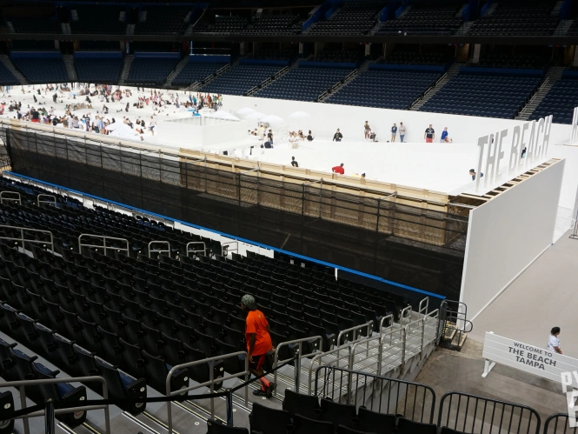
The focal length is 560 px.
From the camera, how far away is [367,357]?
32.9 feet

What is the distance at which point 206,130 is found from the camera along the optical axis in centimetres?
2722

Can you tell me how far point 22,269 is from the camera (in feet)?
32.5

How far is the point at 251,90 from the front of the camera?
147ft

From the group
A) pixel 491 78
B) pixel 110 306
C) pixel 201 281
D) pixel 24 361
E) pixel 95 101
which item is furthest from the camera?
pixel 95 101

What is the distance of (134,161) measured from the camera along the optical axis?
18882 millimetres

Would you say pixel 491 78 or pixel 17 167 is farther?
pixel 491 78

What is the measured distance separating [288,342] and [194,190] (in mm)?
10533

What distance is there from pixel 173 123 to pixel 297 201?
14.9 meters

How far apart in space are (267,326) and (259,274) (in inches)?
225

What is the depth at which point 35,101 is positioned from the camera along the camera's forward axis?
146 ft

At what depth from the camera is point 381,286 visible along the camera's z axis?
14.4m

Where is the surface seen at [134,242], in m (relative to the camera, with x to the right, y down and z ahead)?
(-4.05, 0.66, 14.58)

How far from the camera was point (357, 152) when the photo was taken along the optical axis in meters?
25.8

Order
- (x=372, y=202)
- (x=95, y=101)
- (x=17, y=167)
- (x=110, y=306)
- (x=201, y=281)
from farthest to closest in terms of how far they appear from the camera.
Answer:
(x=95, y=101)
(x=17, y=167)
(x=372, y=202)
(x=201, y=281)
(x=110, y=306)

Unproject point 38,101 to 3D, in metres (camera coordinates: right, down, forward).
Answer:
(-20.35, -9.40, 44.96)

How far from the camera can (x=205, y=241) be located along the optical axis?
1668cm

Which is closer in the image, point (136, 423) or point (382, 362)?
point (136, 423)

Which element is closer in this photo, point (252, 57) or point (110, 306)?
point (110, 306)

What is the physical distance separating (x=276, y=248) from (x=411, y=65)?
29.7m

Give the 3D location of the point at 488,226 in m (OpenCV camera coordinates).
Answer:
(4.67, 0.23, 13.50)

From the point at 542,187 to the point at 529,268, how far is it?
93.8 inches

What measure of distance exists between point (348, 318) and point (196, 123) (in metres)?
21.1
